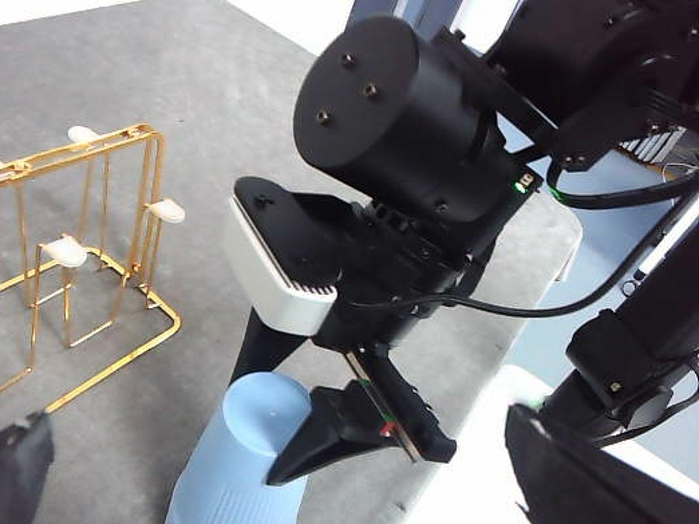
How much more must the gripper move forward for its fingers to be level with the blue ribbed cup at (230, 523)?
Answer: 17.9 cm
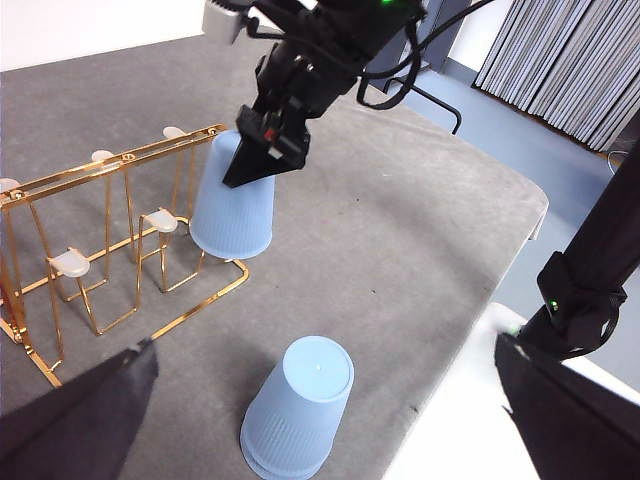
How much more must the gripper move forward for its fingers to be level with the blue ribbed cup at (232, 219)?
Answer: 30.6 cm
